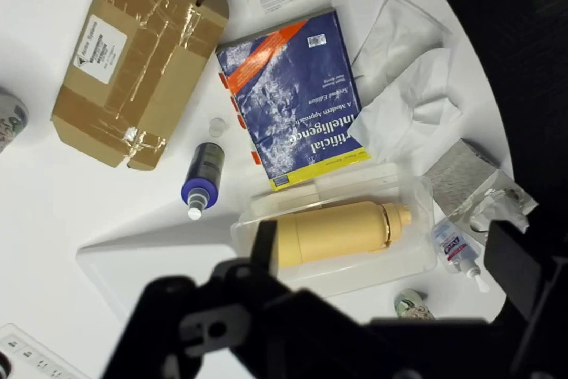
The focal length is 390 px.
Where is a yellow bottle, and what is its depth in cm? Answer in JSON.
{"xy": [341, 230], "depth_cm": 68.4}
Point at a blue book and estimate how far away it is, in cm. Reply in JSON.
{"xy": [287, 78], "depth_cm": 58.6}
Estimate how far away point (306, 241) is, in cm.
67.8
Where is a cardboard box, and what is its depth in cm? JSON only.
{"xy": [147, 40], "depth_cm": 51.4}
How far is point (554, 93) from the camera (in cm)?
166.2
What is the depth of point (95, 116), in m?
0.55
